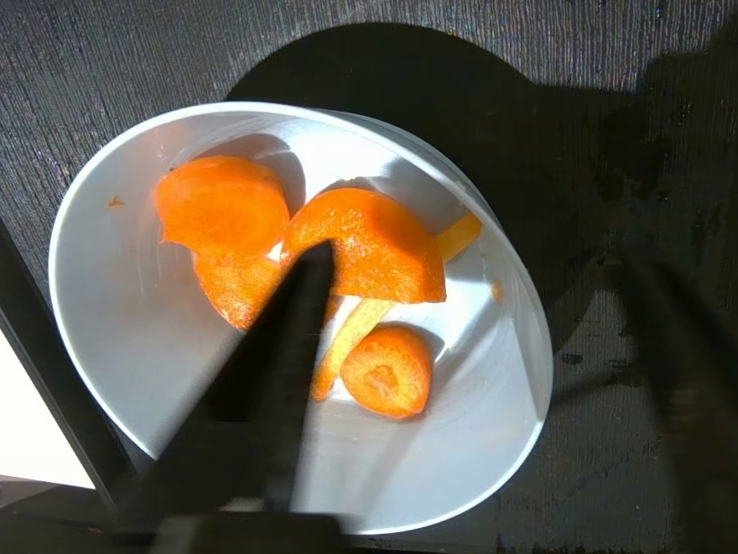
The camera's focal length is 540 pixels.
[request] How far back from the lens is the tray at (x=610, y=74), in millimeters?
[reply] approx. 126 mm
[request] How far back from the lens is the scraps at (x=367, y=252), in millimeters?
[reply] approx. 142 mm
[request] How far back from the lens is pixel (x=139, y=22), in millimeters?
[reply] approx. 151 mm
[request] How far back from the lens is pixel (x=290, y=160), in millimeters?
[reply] approx. 149 mm
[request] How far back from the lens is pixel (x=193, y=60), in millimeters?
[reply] approx. 152 mm
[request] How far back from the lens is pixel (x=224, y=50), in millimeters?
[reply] approx. 149 mm
